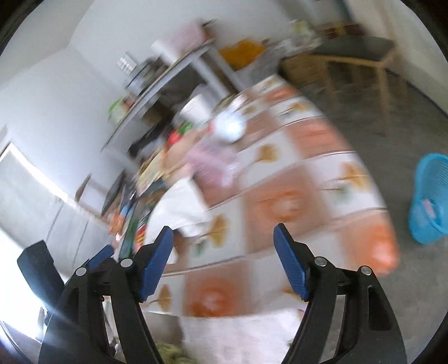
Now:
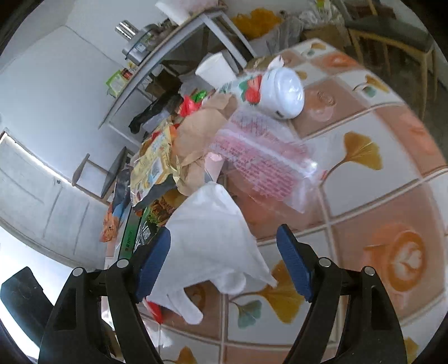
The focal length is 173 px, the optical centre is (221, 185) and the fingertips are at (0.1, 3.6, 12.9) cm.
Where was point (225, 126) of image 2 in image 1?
[193, 150]
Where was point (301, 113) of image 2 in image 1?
[242, 137]
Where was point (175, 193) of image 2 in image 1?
[164, 188]
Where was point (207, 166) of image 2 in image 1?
[183, 172]
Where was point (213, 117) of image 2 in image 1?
[187, 145]
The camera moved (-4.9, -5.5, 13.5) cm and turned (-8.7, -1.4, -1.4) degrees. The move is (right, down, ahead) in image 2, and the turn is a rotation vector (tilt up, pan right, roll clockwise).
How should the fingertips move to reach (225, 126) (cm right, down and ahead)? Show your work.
Match in image 1: (193, 150)
Lens distortion: too large to triangulate
Estimated depth ~ 16.2 cm
Right of the camera ~ 0.4 cm
Down from the camera ~ -5.7 cm
Offset = (right, down, depth) - fingertips = (0.4, -5.7, 16.2) - (0.1, 3.6, 12.9) = (0.3, -9.3, 3.3) cm
Is that point where the fingertips would close? no
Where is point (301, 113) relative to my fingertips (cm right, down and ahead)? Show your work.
Match in image 1: (242, 137)
Lens distortion: too large to triangulate
Estimated depth ~ 19.0 cm
Right of the camera ~ 10.1 cm
Down from the camera ~ -9.2 cm
Offset = (right, down, depth) - fingertips = (10.1, -9.2, 19.0) - (0.1, 3.6, 12.9) = (10.0, -12.8, 6.1) cm
Is that point where the fingertips would close? no
